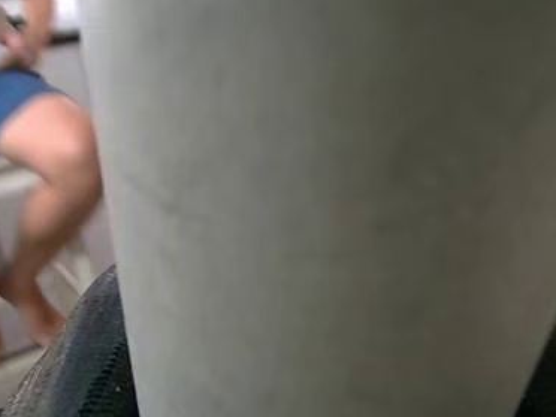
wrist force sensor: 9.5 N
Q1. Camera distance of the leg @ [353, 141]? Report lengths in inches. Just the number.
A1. 2.0

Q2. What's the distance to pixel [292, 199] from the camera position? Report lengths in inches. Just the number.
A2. 2.1

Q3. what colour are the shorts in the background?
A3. the shorts are blue.

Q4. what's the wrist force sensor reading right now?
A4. 9.5 N

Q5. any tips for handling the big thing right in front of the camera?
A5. grip the sides gently, keep it upright

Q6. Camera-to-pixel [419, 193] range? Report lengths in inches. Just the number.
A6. 2.0

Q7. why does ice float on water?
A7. ice floats because it's less dense than liquid water.

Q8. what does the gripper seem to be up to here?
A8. handling something held close up

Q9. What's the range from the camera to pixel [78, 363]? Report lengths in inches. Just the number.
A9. 2.4

